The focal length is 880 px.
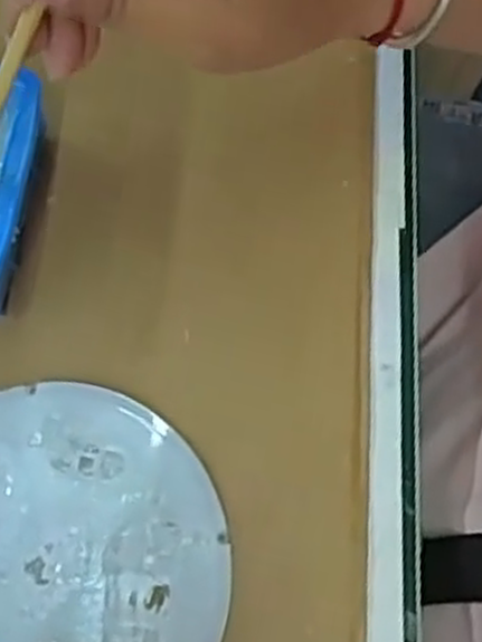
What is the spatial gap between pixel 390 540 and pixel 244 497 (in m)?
0.06

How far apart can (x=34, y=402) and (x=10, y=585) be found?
2.56 inches

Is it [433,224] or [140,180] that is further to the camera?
[433,224]

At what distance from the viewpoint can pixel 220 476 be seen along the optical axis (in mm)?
351

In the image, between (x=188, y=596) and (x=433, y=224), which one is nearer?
(x=188, y=596)

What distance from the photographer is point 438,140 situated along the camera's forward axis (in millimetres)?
473

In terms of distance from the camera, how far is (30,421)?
0.34m

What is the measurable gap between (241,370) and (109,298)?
61mm

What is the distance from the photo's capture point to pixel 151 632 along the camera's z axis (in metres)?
0.33

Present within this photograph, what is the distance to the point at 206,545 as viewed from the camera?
33.9cm

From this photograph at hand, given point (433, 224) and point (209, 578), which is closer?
point (209, 578)

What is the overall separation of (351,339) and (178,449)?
0.262ft

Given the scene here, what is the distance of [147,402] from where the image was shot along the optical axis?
35.5 centimetres

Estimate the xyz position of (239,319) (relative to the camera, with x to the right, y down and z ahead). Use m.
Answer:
(-0.001, -0.001, 0.359)

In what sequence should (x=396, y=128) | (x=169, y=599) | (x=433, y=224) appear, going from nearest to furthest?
(x=169, y=599) → (x=396, y=128) → (x=433, y=224)

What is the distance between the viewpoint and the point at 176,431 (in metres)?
0.35

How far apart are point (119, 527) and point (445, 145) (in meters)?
0.27

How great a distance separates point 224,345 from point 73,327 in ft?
0.20

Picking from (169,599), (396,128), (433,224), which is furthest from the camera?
(433,224)

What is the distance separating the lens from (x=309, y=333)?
357 mm

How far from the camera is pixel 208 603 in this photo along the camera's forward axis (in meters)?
0.34

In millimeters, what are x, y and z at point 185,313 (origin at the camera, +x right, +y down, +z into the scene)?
(-23, -4, 361)

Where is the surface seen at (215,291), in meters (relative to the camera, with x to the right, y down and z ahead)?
(-0.011, -0.012, 0.360)
